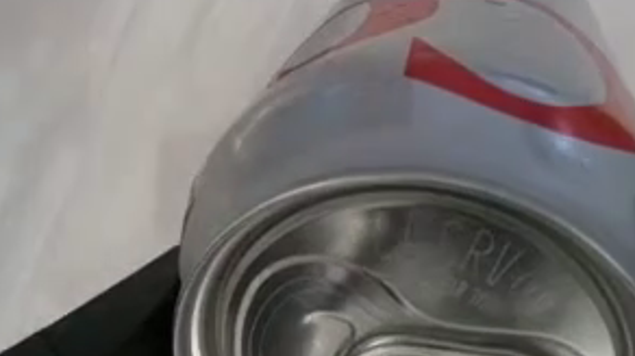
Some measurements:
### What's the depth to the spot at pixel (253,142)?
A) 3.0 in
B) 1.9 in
A

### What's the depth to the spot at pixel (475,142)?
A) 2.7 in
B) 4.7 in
A

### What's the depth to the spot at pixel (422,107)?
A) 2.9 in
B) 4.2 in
A

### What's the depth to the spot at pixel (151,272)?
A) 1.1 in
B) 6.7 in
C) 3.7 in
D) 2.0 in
C

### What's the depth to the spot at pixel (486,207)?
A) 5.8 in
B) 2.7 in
B

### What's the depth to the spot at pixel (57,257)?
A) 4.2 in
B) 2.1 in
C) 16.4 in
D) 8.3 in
D

